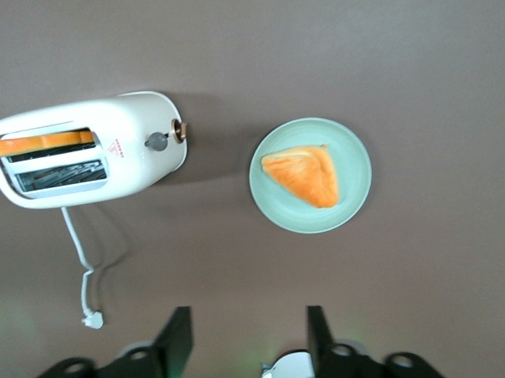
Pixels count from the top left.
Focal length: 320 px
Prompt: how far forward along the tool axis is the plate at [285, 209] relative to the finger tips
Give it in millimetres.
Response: 423 mm.

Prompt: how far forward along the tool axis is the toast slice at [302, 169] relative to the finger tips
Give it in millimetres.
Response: 368 mm.

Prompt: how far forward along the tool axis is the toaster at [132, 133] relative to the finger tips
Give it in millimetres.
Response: 257 mm.

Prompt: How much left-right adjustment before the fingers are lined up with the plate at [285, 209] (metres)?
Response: Right by 0.033 m.

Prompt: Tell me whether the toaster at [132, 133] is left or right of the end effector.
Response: Left.

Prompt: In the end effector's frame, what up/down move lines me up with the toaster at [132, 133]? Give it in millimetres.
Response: Up by 106 mm.

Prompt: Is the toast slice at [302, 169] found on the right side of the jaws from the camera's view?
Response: Yes.

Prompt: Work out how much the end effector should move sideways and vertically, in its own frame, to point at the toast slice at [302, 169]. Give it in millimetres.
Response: Right by 57 mm and up by 58 mm.

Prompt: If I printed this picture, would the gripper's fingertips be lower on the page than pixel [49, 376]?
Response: No.

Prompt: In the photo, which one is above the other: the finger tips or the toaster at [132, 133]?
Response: The toaster at [132, 133].

